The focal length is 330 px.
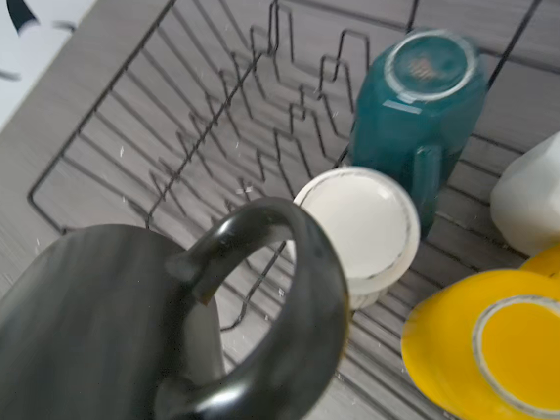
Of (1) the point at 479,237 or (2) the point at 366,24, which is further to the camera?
(2) the point at 366,24

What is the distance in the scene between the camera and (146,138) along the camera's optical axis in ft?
1.37

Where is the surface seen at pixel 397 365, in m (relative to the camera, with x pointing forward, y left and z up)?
(0.294, -0.094, -0.122)

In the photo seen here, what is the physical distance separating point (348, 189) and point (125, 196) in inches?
11.15

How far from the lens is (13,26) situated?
0.50 metres

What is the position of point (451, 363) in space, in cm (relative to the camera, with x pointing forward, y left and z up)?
(18.5, -8.5, -7.4)

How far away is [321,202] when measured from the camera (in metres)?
0.24

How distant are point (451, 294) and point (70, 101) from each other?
1.751 ft

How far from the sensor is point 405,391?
286 mm

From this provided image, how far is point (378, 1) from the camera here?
17.02 inches

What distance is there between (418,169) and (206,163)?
0.23 meters

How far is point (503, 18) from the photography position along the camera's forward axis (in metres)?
0.40

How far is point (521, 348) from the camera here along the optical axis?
181mm

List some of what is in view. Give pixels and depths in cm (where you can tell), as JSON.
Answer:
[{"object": "looped handle", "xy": [286, 254]}, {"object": "upturned white mug", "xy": [359, 228], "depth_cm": 22.9}]

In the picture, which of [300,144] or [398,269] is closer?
[398,269]

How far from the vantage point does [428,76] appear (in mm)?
221

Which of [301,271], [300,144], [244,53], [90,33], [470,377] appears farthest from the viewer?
[90,33]

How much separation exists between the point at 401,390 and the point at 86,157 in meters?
0.44
